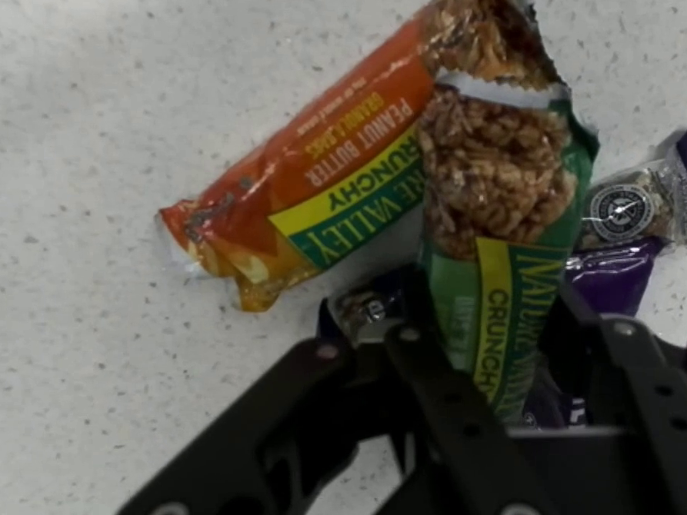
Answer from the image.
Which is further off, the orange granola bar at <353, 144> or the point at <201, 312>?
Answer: the point at <201, 312>
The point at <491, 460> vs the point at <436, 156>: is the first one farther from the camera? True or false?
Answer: false
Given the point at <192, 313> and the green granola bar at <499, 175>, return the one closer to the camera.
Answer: the green granola bar at <499, 175>
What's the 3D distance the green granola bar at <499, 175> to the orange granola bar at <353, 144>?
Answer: 4.5 centimetres
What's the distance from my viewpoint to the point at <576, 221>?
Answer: 13.1 centimetres
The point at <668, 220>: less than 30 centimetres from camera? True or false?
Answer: true
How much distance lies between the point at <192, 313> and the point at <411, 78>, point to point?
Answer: 11.1 centimetres
